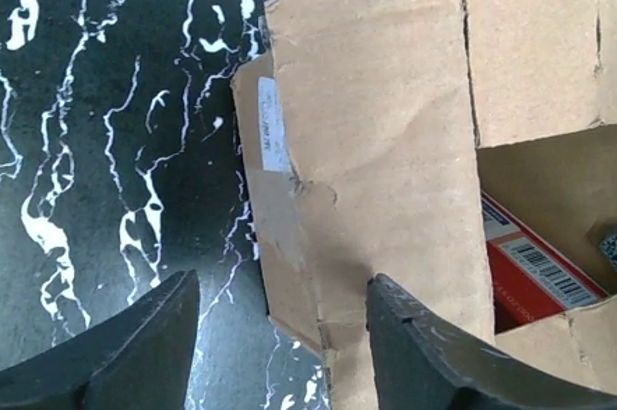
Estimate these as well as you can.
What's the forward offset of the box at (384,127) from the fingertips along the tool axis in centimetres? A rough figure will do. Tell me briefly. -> Close to 3cm.
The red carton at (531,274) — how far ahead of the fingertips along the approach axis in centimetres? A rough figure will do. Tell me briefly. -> Around 5cm to go.
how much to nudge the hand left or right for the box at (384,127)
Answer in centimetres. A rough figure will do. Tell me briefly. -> Roughly 3cm right.
